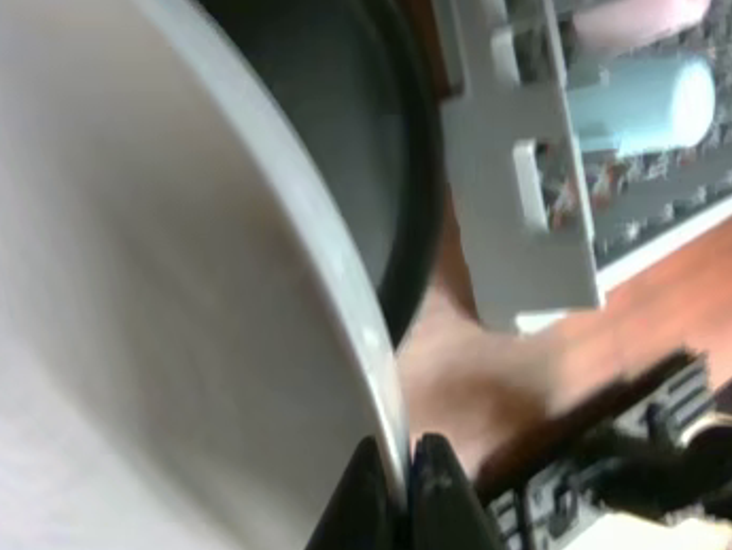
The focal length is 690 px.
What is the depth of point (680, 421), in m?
0.646
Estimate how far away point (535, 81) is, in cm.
42.6
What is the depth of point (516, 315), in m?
0.471
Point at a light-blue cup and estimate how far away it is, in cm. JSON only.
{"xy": [643, 111], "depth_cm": 45.6}
